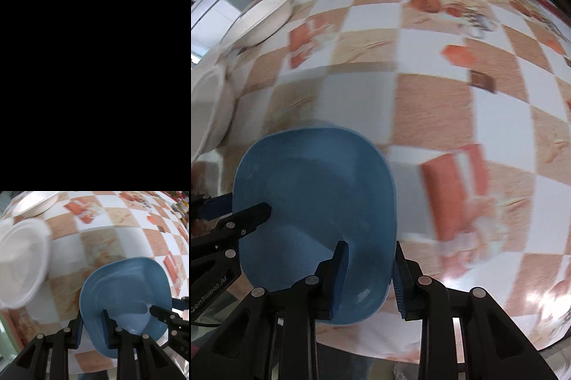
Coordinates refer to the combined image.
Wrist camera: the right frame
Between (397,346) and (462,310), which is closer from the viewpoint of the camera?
(462,310)

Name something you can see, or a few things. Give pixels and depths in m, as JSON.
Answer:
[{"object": "tablecloth", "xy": [467, 116], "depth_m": 0.139}]

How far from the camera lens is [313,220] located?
13.7 cm

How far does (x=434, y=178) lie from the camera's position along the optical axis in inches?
5.63

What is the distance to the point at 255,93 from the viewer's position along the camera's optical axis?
7.02 inches

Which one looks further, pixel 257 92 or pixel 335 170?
pixel 257 92

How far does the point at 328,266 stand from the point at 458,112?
0.512ft

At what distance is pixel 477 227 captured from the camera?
136mm

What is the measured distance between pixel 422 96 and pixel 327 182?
113 mm

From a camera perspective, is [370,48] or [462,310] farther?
[370,48]

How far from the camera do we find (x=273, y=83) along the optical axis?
6.82 inches

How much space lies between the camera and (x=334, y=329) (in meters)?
0.151

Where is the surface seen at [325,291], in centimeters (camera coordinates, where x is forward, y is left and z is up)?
(6.6, 2.4, -4.4)

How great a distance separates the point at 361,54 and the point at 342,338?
313 millimetres

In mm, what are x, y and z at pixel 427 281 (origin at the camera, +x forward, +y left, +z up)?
(71, -22, -40)

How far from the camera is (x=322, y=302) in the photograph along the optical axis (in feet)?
0.202

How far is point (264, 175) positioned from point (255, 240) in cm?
5.9

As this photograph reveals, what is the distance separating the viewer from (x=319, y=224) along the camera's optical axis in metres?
0.136
